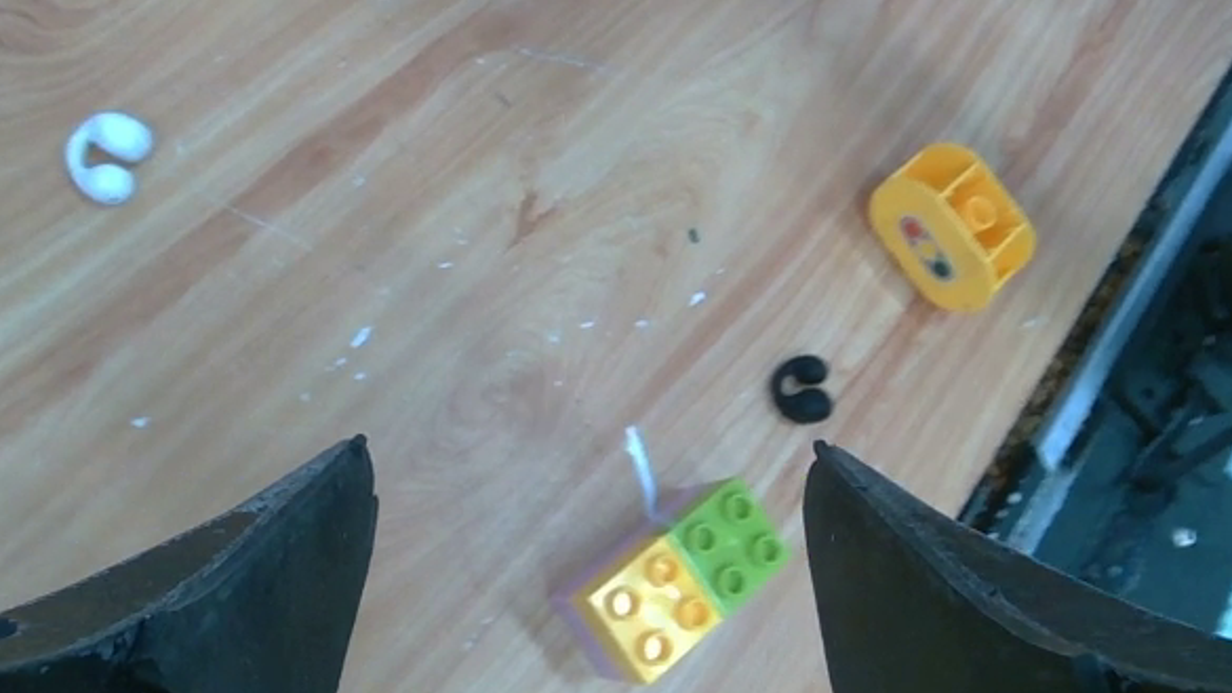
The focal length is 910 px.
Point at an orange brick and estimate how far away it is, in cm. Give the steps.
Location: (948, 224)
Endpoints: (899, 271), (1002, 188)
Size in pixels = √((1002 − 899)² + (271 − 188)²) = 132 px
Actual size ≈ 5.1 cm
Depth = focal length × actual size ÷ size in pixels = 910 × 5.1 ÷ 132 = 35.2 cm
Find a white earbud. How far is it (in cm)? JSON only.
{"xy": [106, 156], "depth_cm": 28.0}
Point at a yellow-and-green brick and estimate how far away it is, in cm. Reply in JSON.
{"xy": [679, 578], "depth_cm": 27.4}
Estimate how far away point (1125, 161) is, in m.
0.456
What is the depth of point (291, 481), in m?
0.122
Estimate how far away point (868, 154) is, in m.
0.394
